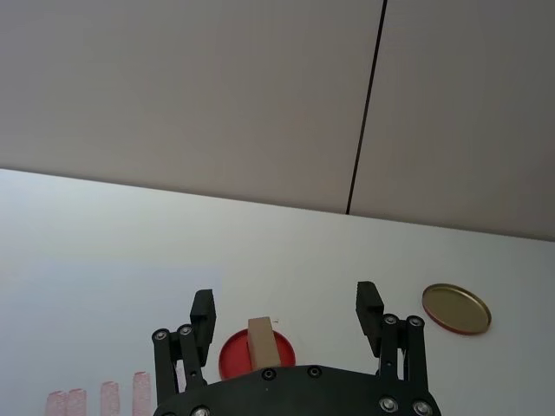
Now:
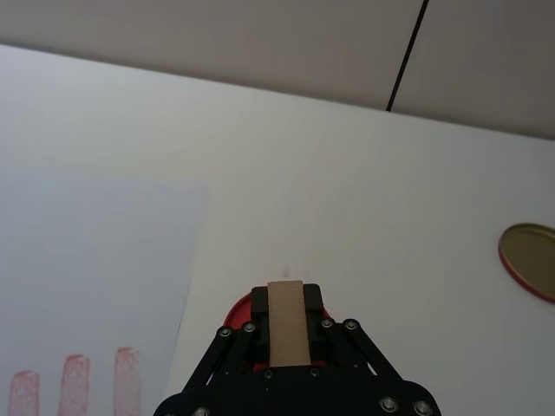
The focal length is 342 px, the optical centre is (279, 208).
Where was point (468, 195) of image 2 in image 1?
[401, 267]
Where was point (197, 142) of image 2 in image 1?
[209, 235]
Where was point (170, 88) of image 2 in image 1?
[188, 200]
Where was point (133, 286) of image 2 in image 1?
hidden
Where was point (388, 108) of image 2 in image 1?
[347, 212]
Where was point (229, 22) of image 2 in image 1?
[232, 156]
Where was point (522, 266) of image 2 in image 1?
[438, 312]
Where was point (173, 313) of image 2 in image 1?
hidden
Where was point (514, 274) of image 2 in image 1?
[432, 317]
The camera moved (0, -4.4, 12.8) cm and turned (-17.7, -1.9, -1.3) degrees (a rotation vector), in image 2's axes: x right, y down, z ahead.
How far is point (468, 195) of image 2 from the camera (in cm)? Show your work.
In image 1: (401, 267)
Lens distortion: small
Corrected for the turn = (401, 267) rotated by (17.7, 1.9, 1.3) degrees = (413, 163)
Disparity in x = 413 - 468 = -55 px
Pixels from centre = 413 - 279 = 134 px
Depth = (focal length * move right - pixels from centre * move ahead) / disparity = (342 * 0 - 134 * 12.8) / (-55) = (0 - 1715.2) / (-55) = -1715.2 / (-55) = 31.2 cm
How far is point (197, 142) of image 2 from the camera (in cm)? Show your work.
In image 1: (209, 235)
Lens distortion: small
Corrected for the turn = (209, 235) rotated by (17.7, 1.9, 1.3) degrees = (220, 127)
Disparity in x = 220 - 197 = 23 px
Pixels from centre = 220 - 279 = -59 px
Depth = (focal length * move right - pixels from centre * move ahead) / disparity = (342 * 0 - (-59) * 12.8) / 23 = (0 - (-755.2)) / 23 = 755.2 / 23 = 32.8 cm
